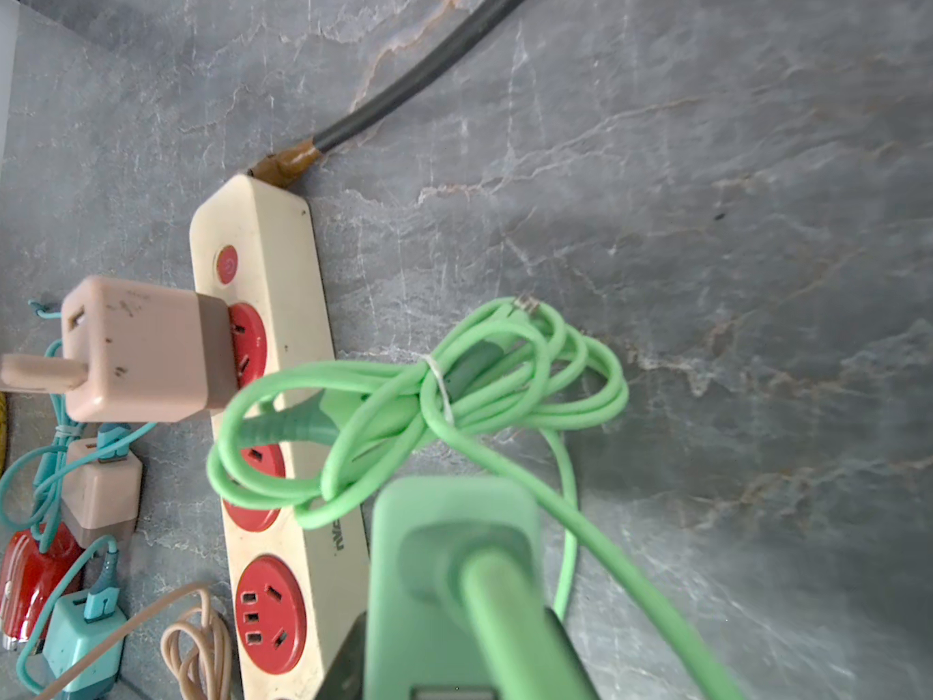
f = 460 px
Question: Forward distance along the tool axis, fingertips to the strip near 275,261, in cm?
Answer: Around 11.4 centimetres.

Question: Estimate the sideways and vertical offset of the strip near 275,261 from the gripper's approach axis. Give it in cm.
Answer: Left by 7.1 centimetres / up by 4.4 centimetres.

